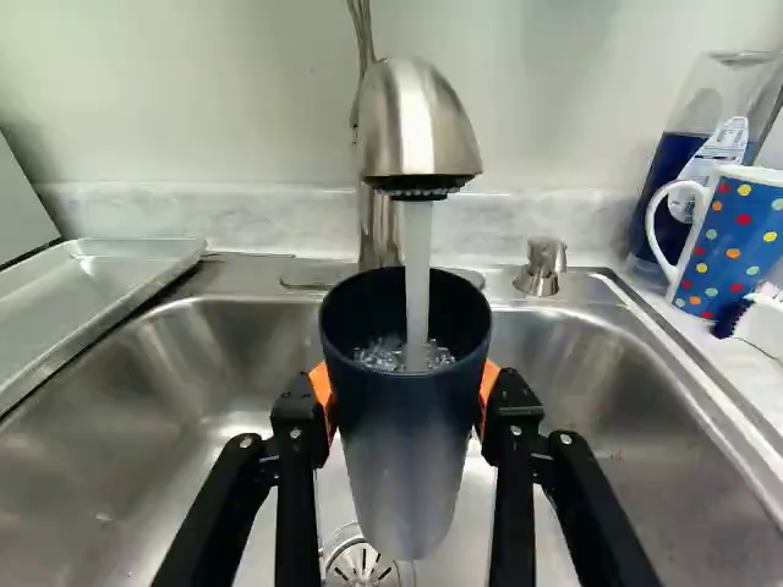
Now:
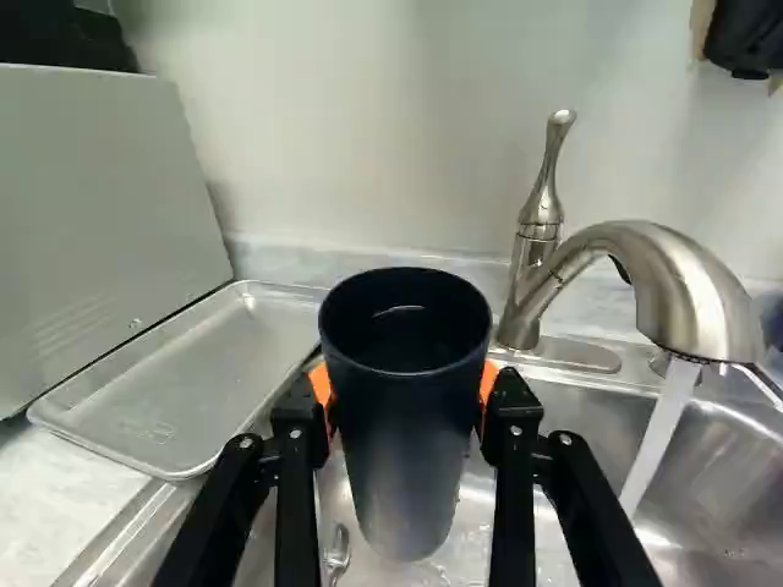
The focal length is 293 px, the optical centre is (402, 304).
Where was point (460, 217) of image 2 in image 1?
[314, 139]
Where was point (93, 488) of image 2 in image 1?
out of view
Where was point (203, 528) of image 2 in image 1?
on the gripper
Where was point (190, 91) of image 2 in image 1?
out of view
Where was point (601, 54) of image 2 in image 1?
out of view
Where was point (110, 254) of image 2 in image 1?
out of view
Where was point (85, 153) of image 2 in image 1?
out of view
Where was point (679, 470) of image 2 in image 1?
[541, 377]
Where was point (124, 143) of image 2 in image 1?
out of view
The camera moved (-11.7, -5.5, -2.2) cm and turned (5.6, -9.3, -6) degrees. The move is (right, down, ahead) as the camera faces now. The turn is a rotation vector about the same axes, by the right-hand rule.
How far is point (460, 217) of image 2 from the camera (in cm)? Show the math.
Same point in image 1: (314, 139)
Lens distortion: small
Without the rotation = (314, 139) rotated by (-5.6, 9.3, 6) degrees = (381, 174)
Parallax in x = 381 − 460 = -79 px
Pixels from centre = 381 − 402 = -21 px
Depth = (focal length × move right − pixels from centre × move ahead) ÷ parallax = (293 × (-11.7) − (-21) × (-2.2)) ÷ (-79) = (-3428.1 − 46.2) ÷ (-79) = -3474.3 ÷ (-79) = 44.0 cm
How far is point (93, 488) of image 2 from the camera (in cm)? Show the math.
Same point in image 1: out of view, so can't triangulate
Depth ≈ 23.4 cm
